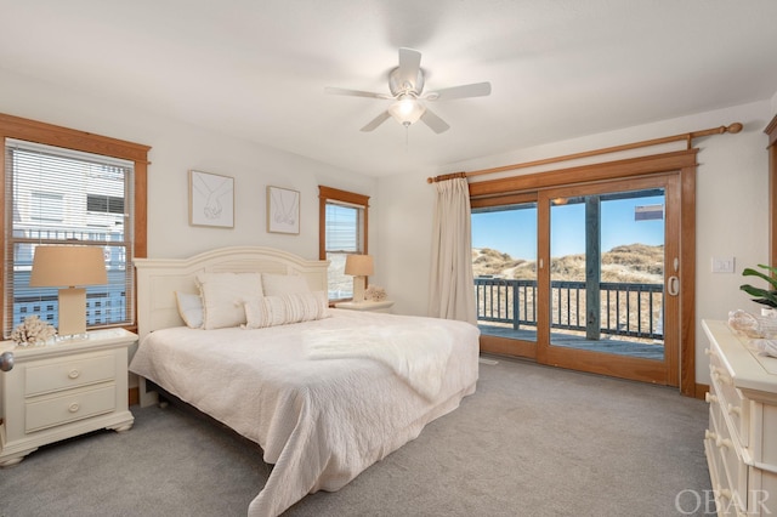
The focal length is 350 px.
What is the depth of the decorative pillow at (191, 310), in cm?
292.2
